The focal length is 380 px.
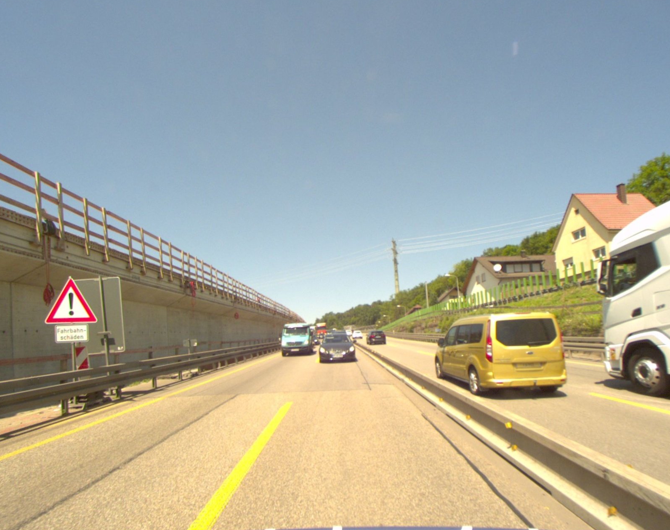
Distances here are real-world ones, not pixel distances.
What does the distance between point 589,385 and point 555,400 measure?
0.73 metres

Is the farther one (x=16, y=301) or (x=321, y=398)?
(x=16, y=301)

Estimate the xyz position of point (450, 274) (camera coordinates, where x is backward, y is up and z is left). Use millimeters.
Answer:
(-57895, -1760, -17148)

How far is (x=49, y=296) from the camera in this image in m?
11.2

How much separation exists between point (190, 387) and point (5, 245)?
612cm

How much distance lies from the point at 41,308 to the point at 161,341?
8.07 m

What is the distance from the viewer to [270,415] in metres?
7.43

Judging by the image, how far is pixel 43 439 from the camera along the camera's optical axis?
628cm

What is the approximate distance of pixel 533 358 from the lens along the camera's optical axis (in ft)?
19.8

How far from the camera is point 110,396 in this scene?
972cm

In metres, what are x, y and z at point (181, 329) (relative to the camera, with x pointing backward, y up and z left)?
(-22.51, -3.91, 9.15)

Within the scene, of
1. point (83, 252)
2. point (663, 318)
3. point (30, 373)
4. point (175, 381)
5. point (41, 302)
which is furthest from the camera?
point (175, 381)

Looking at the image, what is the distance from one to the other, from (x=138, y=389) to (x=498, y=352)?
11.1m

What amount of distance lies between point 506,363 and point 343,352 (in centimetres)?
1213

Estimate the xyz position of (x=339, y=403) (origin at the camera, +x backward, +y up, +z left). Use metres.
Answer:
(-8.46, -3.20, -0.10)

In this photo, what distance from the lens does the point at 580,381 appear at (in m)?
6.03

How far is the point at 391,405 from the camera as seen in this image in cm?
789

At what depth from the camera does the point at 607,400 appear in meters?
5.74

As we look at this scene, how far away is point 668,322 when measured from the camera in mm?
6900

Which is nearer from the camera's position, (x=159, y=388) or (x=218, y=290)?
(x=159, y=388)

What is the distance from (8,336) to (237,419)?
326 inches

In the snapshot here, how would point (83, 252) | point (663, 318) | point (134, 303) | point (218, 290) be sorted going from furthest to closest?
point (218, 290), point (134, 303), point (83, 252), point (663, 318)

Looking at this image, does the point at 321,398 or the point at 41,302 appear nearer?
the point at 321,398
